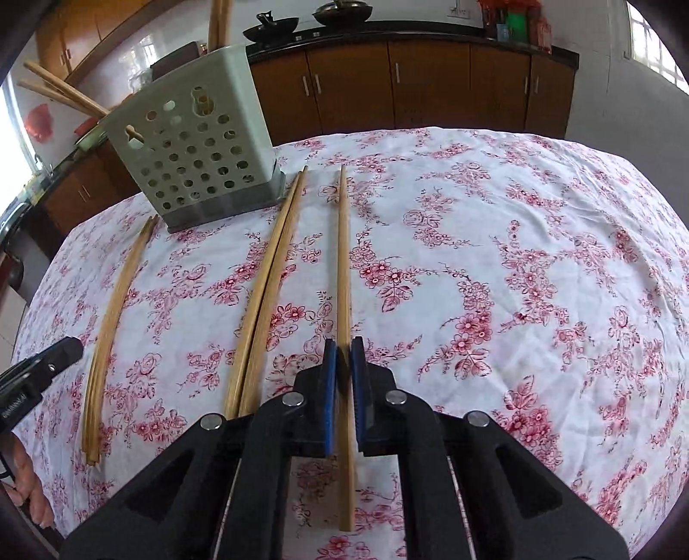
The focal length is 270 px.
### For this image, determine the depth of the single chopstick seen at (343, 258). Report lengths in inches. Leave out the unit.
6.4

### How far does the point at (211, 133) lie from the point of view of this shot? Report lengths in inches. Leave out the unit.
6.1

### How far off is the point at (526, 309) from whoever took this picture? Report lengths in inches. Leave out the unit.
4.8

